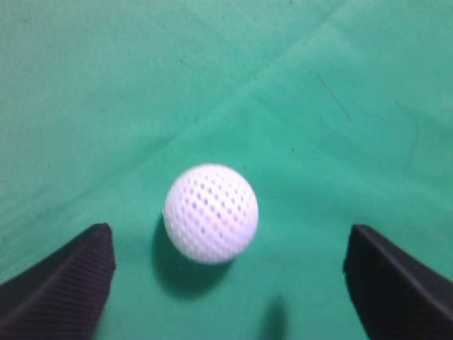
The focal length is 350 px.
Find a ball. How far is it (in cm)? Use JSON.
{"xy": [211, 213], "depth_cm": 12.9}
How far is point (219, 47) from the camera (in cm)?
16.7
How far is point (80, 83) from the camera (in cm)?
15.7
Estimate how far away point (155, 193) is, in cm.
16.5
